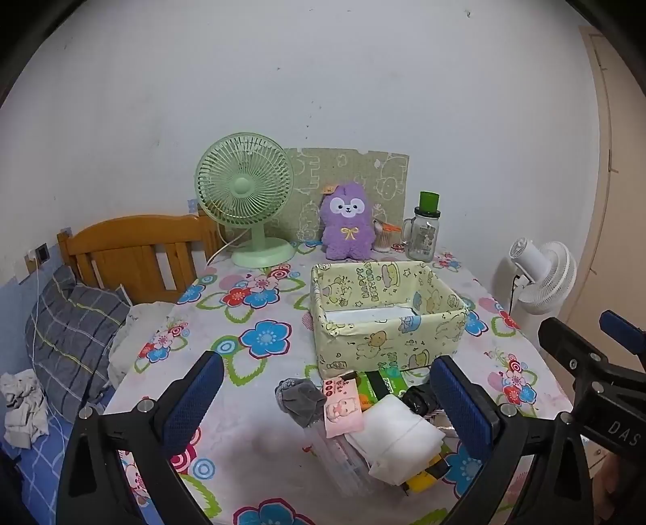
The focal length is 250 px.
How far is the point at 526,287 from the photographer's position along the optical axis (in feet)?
2.206

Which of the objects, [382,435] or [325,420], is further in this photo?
[325,420]

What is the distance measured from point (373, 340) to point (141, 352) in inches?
14.82

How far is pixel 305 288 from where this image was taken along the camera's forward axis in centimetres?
52.2

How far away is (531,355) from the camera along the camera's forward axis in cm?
32.1

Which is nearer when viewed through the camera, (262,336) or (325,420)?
(325,420)

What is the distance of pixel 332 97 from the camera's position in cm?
55.5

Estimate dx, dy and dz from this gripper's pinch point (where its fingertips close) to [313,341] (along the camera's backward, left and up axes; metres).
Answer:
(-0.252, 0.019, -0.058)

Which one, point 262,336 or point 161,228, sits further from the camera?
point 161,228

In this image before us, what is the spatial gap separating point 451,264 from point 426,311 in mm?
337

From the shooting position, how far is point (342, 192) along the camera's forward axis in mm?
655

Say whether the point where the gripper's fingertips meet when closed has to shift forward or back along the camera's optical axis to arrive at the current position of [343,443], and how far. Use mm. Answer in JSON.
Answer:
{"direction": "forward", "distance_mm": 81}

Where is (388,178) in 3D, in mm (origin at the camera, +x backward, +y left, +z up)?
(-677, -188, 309)

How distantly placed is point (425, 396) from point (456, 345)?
0.121 meters

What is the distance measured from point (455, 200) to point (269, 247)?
0.604 m

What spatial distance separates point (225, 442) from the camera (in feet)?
0.732

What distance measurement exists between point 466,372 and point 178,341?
46.7 centimetres

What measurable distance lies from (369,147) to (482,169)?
39.8cm

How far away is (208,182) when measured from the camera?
1.507ft

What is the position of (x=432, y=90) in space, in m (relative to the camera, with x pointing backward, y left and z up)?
(-0.529, -0.322, 0.579)

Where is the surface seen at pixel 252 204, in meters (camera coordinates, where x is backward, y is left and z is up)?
(-0.491, 0.155, 0.166)

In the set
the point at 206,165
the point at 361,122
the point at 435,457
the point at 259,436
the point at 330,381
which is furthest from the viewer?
the point at 361,122

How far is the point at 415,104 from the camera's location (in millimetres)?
559

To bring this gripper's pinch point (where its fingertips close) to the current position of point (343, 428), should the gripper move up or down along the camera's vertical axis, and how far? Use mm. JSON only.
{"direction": "down", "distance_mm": 110}

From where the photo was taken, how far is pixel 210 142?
0.599 metres

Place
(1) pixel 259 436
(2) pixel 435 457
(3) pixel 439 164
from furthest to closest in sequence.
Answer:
1. (3) pixel 439 164
2. (1) pixel 259 436
3. (2) pixel 435 457

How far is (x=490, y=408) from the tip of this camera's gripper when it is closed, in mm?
89
